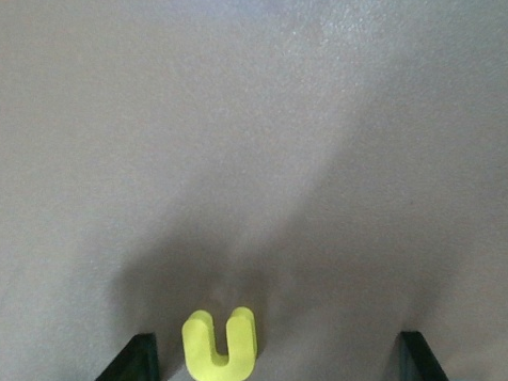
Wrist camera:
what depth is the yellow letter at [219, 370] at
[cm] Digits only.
13.8
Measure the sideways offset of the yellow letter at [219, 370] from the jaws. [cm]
left 1.9
